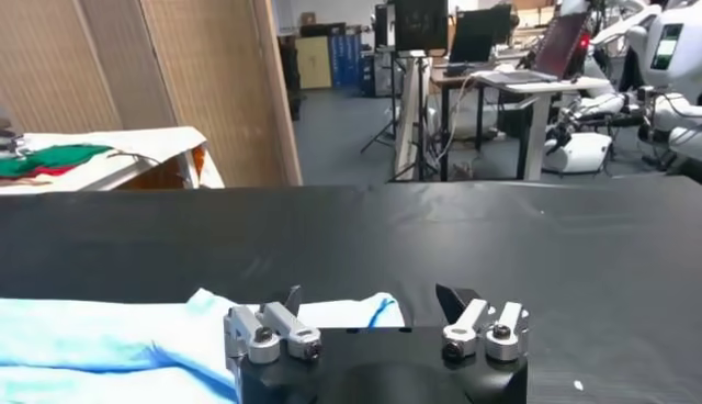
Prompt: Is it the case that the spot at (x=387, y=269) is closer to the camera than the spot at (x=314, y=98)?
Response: yes

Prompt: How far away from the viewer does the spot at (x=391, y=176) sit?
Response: about 2.85 m

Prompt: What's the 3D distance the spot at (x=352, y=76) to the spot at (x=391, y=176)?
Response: about 4.12 m

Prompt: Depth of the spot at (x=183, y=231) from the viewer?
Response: about 0.53 m

